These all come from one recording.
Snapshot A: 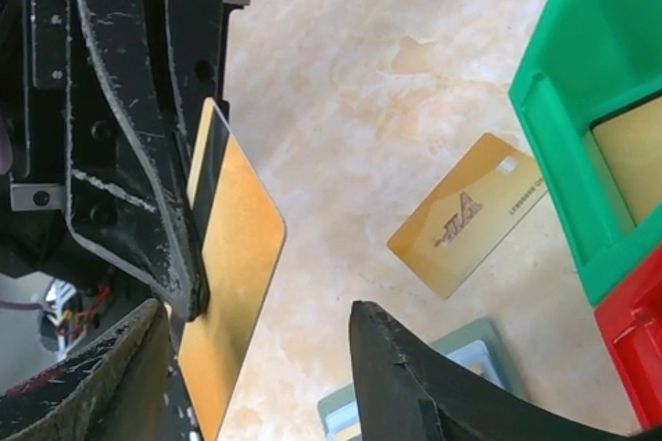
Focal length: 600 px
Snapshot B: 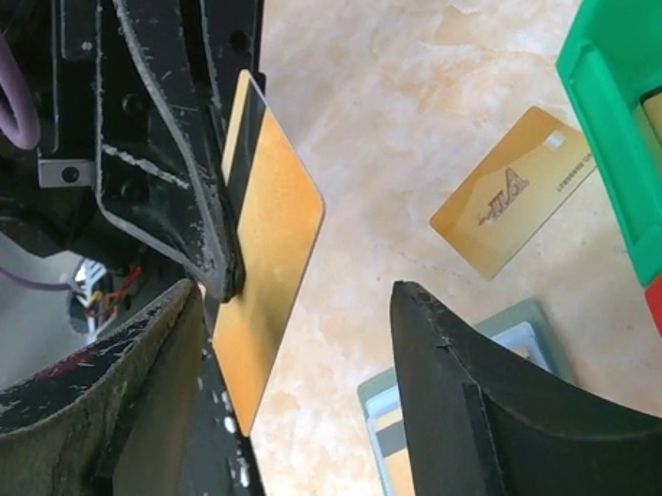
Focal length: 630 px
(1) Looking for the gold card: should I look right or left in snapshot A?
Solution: right
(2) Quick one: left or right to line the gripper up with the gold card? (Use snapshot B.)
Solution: right
